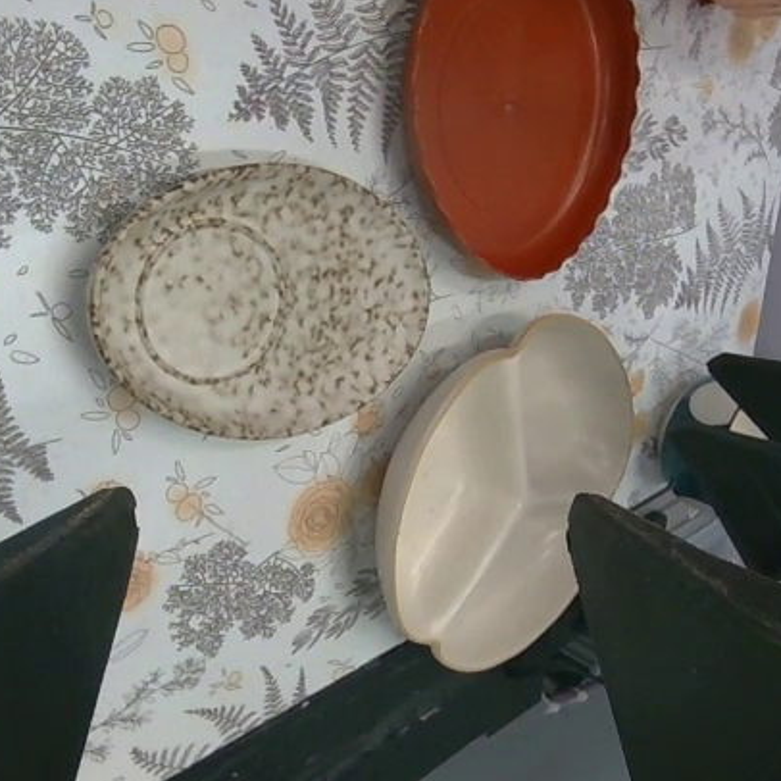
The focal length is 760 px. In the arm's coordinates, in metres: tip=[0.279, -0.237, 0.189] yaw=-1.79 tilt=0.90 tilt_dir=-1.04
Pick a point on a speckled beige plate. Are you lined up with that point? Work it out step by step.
Speckled beige plate: pixel (260, 297)
Going straight down, the gripper lands at: (36, 358)
Error right in the image ≈ 0.091 m
Error up in the image ≈ 0.013 m
Image right, in the arm's axes = (cos(yaw), sin(yaw)) = (cos(-1.79), sin(-1.79)) = (-0.217, -0.976)
Image up, in the arm's axes = (-sin(yaw), cos(yaw)) = (0.976, -0.217)
Move = error right · image right + error up · image up = 0.091 · (-0.217, -0.976) + 0.013 · (0.976, -0.217) = (-0.007, -0.092) m
New position = tip + move = (0.279, -0.237) + (-0.007, -0.092) = (0.272, -0.329) m
Length of the move = √((-0.007)² + (-0.092)²) = 0.092 m
Lined up (within 0.02 m)? 0.092 ≥ 0.02, so no
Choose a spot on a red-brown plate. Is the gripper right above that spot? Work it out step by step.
Red-brown plate: pixel (520, 93)
Going straight down, the gripper lands at: (36, 358)
Error right in the image ≈ 0.253 m
Error up in the image ≈ 0.103 m
Image right, in the arm's axes = (cos(yaw), sin(yaw)) = (cos(-1.79), sin(-1.79)) = (-0.217, -0.976)
Image up, in the arm's axes = (-sin(yaw), cos(yaw)) = (0.976, -0.217)
Move = error right · image right + error up · image up = 0.253 · (-0.217, -0.976) + 0.103 · (0.976, -0.217) = (0.046, -0.269) m
New position = tip + move = (0.279, -0.237) + (0.046, -0.269) = (0.325, -0.506) m
Length of the move = √(0.046² + (-0.269)²) = 0.273 m
Lined up (within 0.02 m)? 0.273 ≥ 0.02, so no
